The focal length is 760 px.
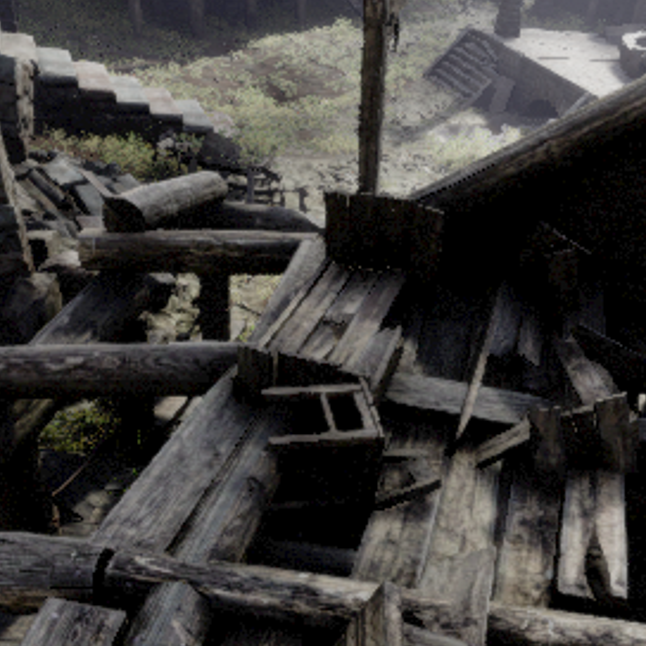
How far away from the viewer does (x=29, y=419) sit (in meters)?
6.83

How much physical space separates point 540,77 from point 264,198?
1119 centimetres

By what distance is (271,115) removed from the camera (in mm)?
22709

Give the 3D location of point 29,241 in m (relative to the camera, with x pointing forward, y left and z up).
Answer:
(12.75, 4.20, 1.05)

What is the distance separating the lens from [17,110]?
15587 mm

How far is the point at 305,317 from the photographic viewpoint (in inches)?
240

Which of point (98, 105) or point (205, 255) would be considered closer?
point (205, 255)

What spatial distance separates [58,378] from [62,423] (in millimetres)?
4691

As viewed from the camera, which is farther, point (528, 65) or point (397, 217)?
point (528, 65)

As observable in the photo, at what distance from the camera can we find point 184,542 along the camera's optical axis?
13.3ft

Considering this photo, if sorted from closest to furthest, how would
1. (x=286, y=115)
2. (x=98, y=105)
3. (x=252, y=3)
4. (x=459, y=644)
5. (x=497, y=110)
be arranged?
(x=459, y=644)
(x=98, y=105)
(x=286, y=115)
(x=497, y=110)
(x=252, y=3)

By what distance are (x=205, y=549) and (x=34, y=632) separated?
854 mm

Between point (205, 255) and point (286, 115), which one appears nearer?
point (205, 255)

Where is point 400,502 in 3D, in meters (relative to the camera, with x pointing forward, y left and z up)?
(4.58, -0.47, -1.11)

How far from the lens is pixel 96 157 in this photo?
63.5 feet

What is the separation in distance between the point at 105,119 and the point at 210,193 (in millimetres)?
11666

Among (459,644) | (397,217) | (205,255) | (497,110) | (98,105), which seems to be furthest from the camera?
(497,110)

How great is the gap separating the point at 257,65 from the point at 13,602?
27.2 meters

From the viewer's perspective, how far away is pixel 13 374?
20.8 feet

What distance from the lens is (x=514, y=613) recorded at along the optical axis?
3589 mm

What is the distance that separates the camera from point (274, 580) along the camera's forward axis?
149 inches

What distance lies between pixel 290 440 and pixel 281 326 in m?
1.76

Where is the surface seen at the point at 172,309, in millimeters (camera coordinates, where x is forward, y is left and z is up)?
(13455, 2370, 92)
